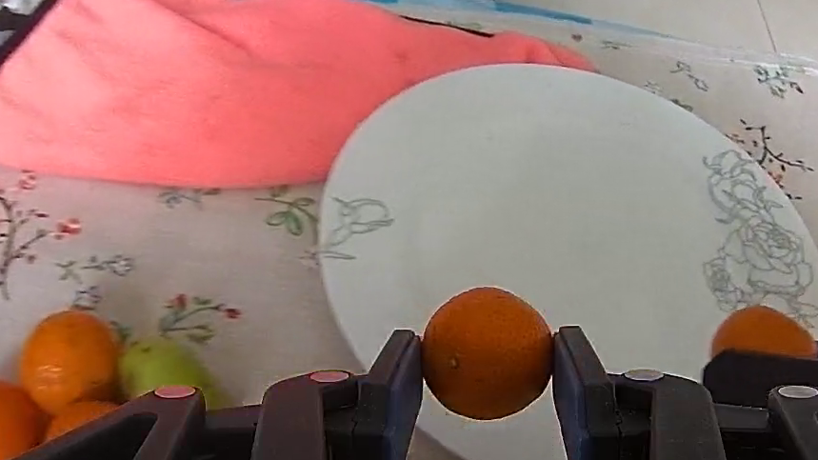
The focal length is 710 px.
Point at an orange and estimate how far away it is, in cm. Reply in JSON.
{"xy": [488, 351], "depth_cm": 13.5}
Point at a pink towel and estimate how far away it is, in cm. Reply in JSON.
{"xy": [134, 77], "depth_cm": 26.0}
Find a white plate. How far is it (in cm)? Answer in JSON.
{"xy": [578, 192], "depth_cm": 29.7}
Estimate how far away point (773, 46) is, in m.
1.103
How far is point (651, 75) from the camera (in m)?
0.380
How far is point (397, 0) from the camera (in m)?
0.388
